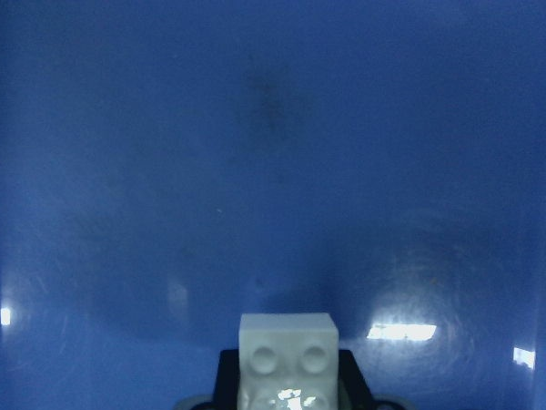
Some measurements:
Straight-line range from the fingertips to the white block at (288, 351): 2.5 centimeters.
